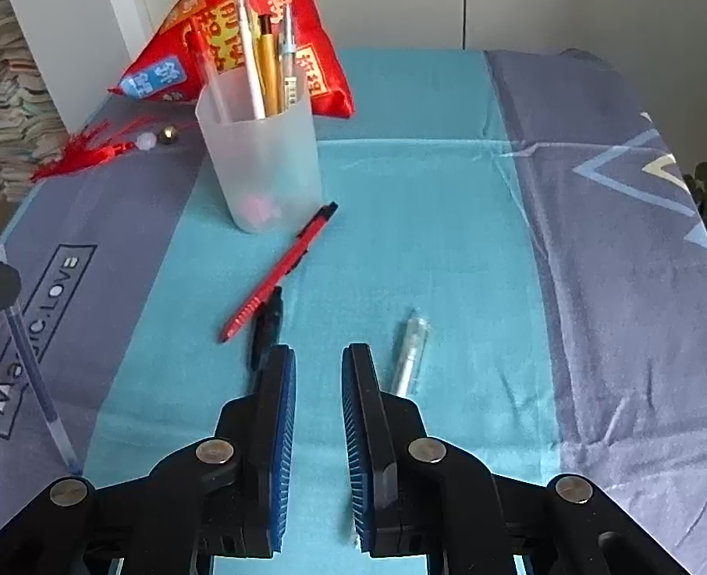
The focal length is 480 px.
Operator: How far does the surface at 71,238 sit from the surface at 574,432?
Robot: It comes to 37.1 cm.
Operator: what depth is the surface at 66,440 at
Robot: I'd say 22.4 cm.
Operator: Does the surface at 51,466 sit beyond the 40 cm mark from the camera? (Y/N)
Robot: N
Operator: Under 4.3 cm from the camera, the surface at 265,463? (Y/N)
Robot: N
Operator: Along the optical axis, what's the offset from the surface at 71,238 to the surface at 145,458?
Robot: Just about -10.2 cm.
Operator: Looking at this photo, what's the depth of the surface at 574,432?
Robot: Roughly 22.3 cm from the viewpoint.
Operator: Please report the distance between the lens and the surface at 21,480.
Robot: The camera is 21.6 cm from the surface at 21,480.
